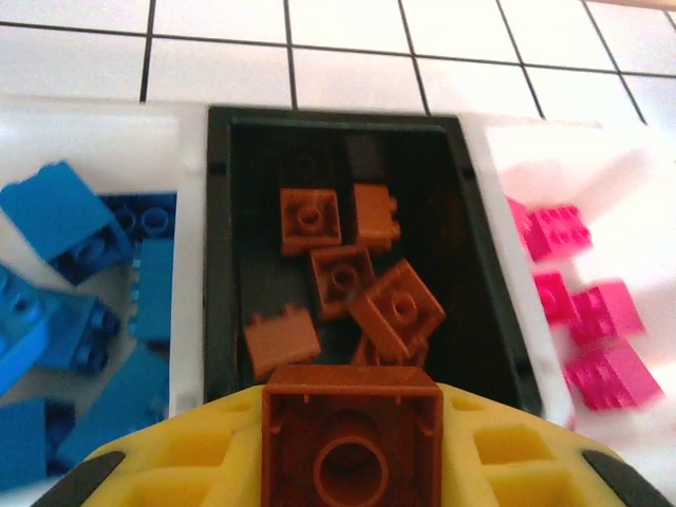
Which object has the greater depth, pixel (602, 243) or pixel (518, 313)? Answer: Pixel (602, 243) sits farther back.
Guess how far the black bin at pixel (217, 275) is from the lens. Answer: It's roughly 15.0 cm from the lens.
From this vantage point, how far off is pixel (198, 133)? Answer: Looks like 17.4 cm.
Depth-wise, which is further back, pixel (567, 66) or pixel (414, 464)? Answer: Pixel (567, 66) lies farther out.
